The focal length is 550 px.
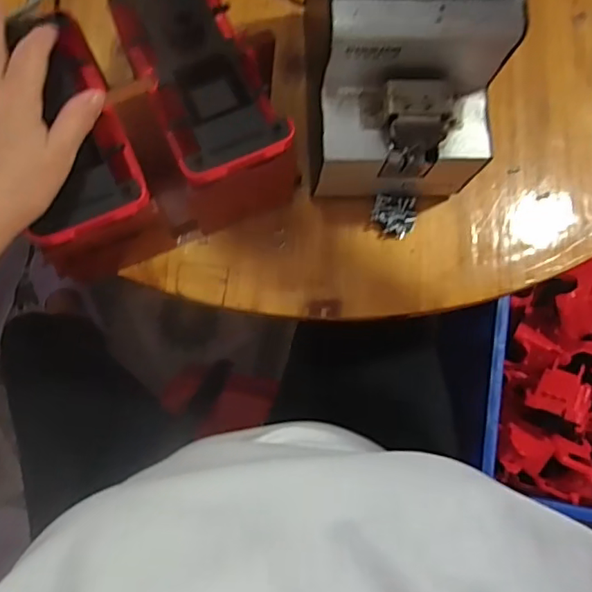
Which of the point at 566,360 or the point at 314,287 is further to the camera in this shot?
the point at 566,360

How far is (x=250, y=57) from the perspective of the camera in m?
0.38

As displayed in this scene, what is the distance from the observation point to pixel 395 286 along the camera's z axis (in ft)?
1.52

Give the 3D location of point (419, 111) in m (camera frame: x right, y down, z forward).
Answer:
(0.084, -0.127, 0.378)

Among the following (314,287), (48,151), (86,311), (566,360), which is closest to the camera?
(48,151)

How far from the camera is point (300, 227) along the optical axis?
1.523 feet

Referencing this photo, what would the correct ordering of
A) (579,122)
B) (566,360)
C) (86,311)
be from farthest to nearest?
(86,311)
(566,360)
(579,122)

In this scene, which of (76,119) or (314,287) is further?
(314,287)

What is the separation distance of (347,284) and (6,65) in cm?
29.0

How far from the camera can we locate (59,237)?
34.4 cm

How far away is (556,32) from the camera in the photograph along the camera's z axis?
0.51 metres

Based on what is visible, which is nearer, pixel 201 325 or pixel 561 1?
pixel 561 1

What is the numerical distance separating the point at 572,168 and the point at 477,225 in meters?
0.11

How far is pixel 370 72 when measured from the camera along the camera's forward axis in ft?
1.30

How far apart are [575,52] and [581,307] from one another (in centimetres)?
43.1

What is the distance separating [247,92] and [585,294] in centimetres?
67.3

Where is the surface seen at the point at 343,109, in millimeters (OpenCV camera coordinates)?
(34, -137, 401)

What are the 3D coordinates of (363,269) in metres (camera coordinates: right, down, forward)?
(0.057, -0.023, 0.465)

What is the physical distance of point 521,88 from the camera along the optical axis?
0.50 meters

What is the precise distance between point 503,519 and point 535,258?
0.30 meters

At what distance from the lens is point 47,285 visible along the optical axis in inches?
46.57

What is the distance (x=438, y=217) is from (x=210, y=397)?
1.132ft

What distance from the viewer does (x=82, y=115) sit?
1.104ft
